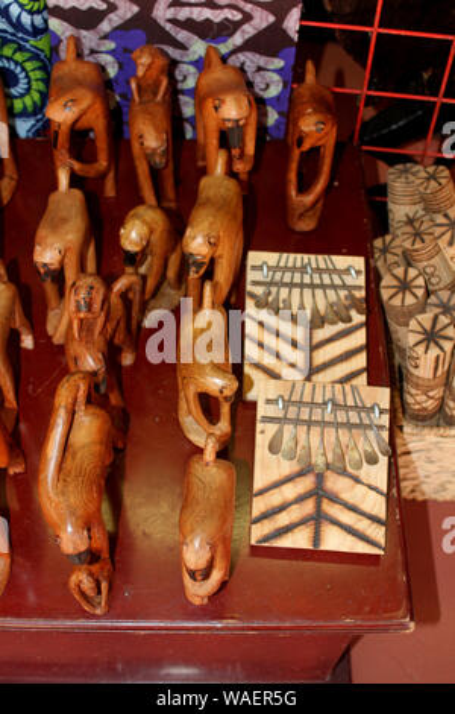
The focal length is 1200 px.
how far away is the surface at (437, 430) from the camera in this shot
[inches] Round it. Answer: 43
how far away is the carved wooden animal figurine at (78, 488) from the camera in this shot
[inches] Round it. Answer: 34
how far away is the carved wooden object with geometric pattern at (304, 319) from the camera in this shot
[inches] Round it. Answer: 41
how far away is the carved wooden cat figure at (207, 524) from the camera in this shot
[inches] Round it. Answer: 34
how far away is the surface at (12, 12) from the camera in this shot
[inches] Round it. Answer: 44
